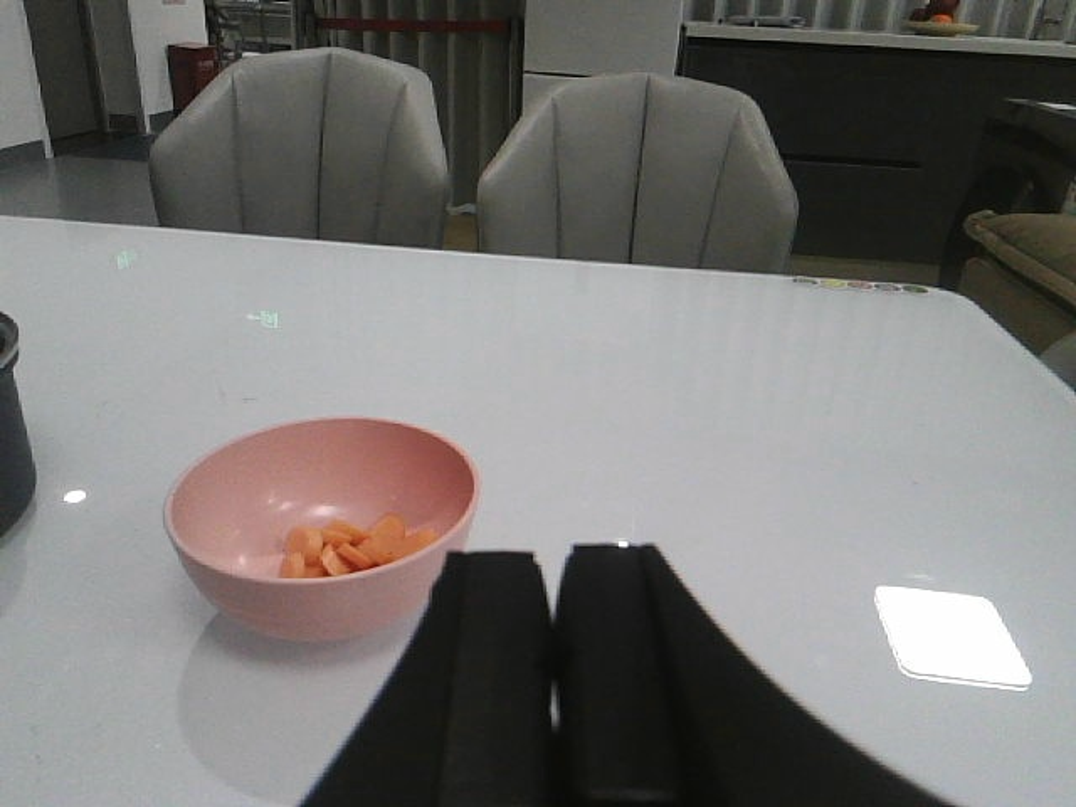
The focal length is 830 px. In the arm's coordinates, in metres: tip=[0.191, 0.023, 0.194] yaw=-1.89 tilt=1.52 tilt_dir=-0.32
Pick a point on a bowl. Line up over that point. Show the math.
Bowl: at (321, 522)
Going straight down, the gripper lands at: (554, 611)
Error right in the picture ~ -0.112 m
Error up in the picture ~ 0.260 m
Picture right, in the arm's axes = (cos(yaw), sin(yaw)) = (cos(-1.89), sin(-1.89)) = (-0.314, -0.949)
Picture up, in the arm's axes = (-sin(yaw), cos(yaw)) = (0.949, -0.314)
Move = error right * picture right + error up * picture up = -0.112 * (-0.314, -0.949) + 0.260 * (0.949, -0.314) = (0.282, 0.025) m
New position = tip + move = (0.191, 0.023) + (0.282, 0.025) = (0.473, 0.048) m
Distance to move = sqrt(0.282**2 + 0.025**2) = 0.283 m
Lined up already (within 0.02 m)? 0.283 >= 0.02, so no
